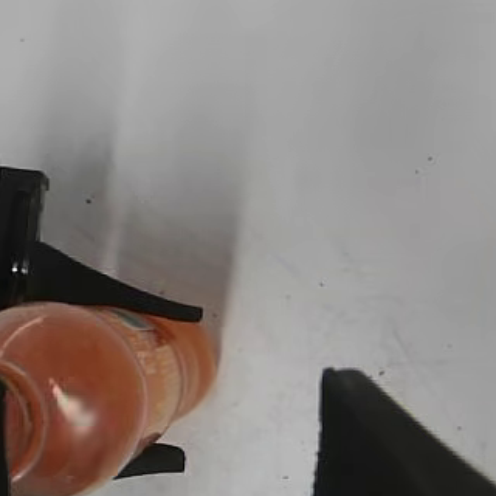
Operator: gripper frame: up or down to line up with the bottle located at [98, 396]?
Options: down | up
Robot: down
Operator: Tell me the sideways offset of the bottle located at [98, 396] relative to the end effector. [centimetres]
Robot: 1.5 centimeters to the left.
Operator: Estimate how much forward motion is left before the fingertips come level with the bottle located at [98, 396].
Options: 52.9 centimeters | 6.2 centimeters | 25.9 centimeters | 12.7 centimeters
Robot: 6.2 centimeters
